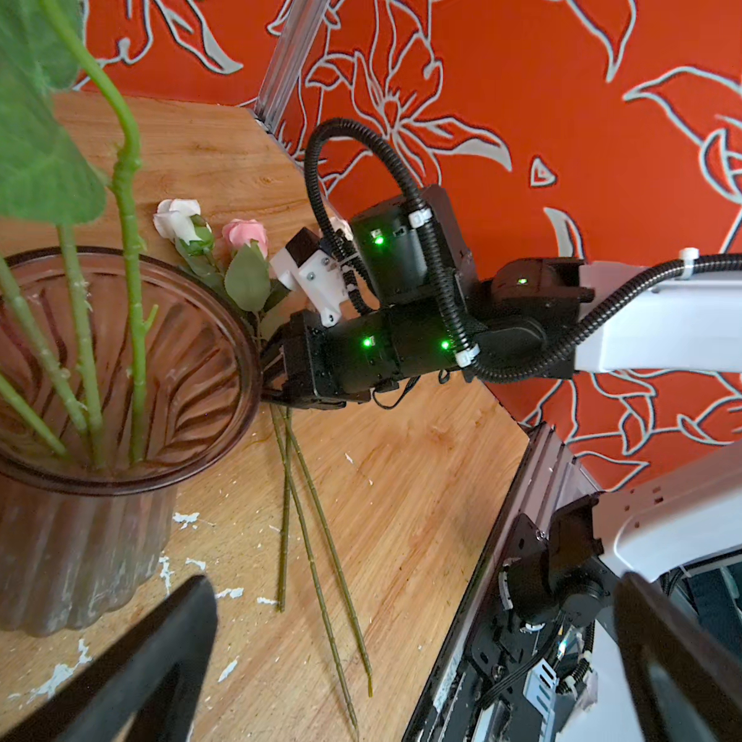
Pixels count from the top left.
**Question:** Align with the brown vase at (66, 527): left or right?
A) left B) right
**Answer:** A)

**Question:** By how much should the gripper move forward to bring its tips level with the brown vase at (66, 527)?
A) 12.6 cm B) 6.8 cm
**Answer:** B)

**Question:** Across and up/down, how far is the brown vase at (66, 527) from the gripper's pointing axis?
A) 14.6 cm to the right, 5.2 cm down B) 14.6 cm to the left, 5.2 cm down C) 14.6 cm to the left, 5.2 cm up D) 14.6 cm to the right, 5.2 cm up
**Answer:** B)

